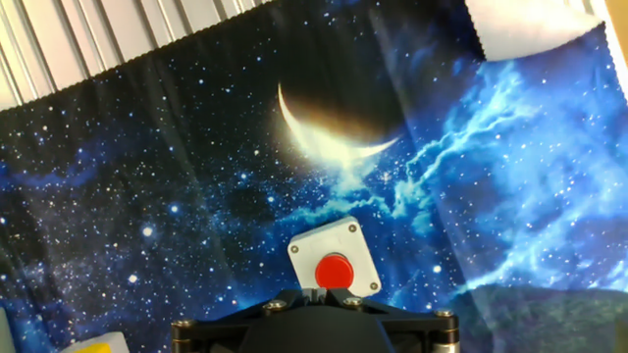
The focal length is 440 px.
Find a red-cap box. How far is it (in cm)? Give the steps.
Location: (334, 257)
Edges: (298, 278), (369, 252)
Size in the image = sqrt((369 - 298)^2 + (278 - 252)^2) = 76 px
True size: about 7.1 cm
Depth = focal length * true size / size in the image = 440 * 7.1 / 76 = 41.1 cm
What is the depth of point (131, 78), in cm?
47.4
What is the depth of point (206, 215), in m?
0.481
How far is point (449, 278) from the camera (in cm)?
48.1
